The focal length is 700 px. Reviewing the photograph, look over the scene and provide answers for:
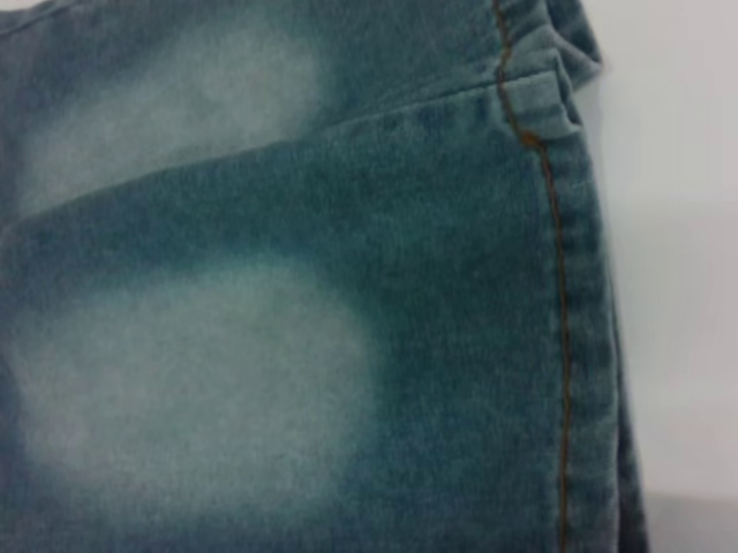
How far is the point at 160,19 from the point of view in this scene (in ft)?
1.06

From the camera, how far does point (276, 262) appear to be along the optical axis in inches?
10.10

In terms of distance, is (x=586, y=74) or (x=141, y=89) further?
(x=141, y=89)

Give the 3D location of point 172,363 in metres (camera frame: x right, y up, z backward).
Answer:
(-0.081, -0.034, -0.277)

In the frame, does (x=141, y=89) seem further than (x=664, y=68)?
Yes

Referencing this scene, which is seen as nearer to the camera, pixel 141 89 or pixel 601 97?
pixel 601 97

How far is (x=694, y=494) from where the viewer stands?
0.18 meters

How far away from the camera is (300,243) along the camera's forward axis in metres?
0.25

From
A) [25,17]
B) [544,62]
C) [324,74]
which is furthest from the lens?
[25,17]

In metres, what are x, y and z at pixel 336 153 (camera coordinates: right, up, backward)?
(-0.014, 0.042, -0.236)

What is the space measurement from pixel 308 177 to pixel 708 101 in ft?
0.42

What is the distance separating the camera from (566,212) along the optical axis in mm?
210

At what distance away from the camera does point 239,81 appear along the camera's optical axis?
0.29 metres

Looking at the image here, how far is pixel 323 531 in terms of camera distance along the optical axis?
232 mm

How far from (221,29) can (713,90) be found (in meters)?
0.20

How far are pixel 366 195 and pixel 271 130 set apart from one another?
65 mm

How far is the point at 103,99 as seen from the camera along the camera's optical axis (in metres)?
0.33

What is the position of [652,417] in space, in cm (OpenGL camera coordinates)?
(7.6, -3.8, -19.4)

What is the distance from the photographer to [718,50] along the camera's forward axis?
20.5cm

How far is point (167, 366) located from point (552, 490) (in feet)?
0.51

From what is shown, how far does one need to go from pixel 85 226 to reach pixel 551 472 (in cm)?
20.7

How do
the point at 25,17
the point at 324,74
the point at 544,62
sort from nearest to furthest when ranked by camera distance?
the point at 544,62, the point at 324,74, the point at 25,17

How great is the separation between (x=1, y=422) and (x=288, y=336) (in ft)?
0.52
